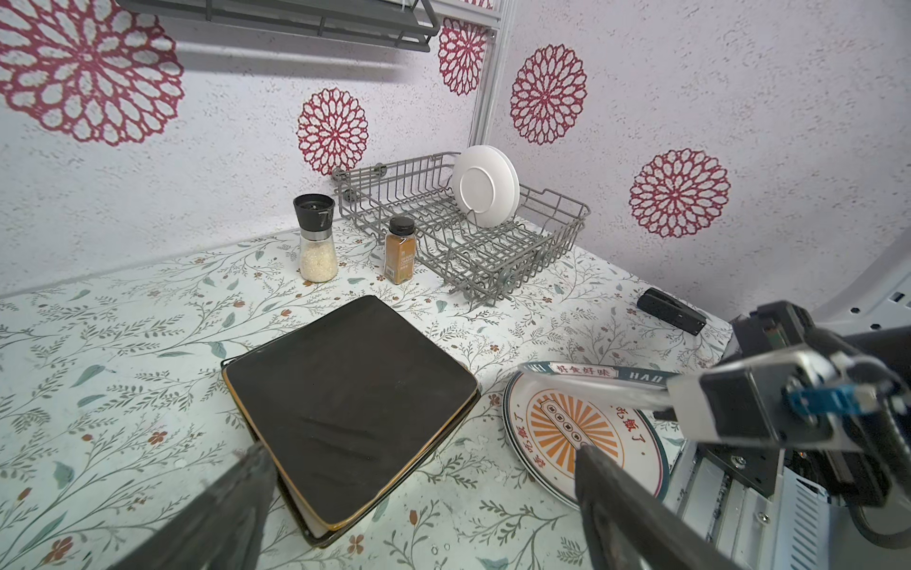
1. How far is the round white plate near (552, 420) laterally from where the fingertips are (centimetres)? Round it. Reply in plain English.
With respect to the gripper tips, the lateral displacement of the round white plate near (552, 420) is 15 centimeters right.
2. Tell me whether the jaws would still fall short of the round white plate near (552, 420) once pushed 30 centimeters along their axis.
no
